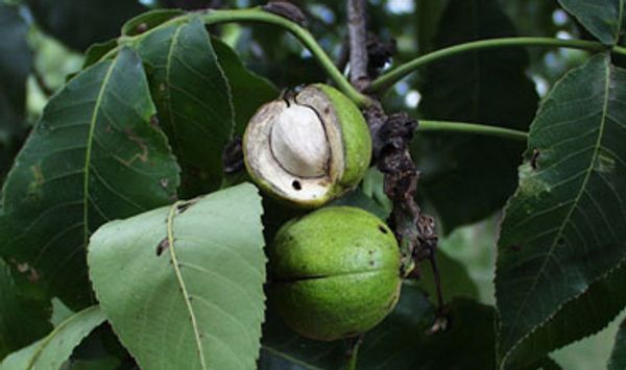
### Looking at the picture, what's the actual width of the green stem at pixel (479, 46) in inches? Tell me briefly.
0.1 in, roughly.

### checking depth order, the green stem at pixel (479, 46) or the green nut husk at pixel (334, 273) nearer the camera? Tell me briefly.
The green nut husk is in front.

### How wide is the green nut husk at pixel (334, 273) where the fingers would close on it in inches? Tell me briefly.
Looks like 1.6 in.

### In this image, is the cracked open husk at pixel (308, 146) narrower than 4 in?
yes

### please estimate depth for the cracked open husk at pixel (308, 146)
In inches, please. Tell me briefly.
17.0 in or so.

